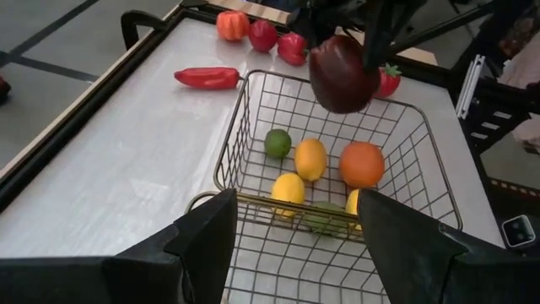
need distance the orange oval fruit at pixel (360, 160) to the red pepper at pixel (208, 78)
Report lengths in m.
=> 0.324m
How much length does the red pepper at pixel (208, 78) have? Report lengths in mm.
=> 124mm
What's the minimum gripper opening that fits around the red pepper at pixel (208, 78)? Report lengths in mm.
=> 41mm
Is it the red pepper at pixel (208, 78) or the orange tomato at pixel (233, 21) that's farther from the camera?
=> the orange tomato
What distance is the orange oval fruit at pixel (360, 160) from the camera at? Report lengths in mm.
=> 423mm
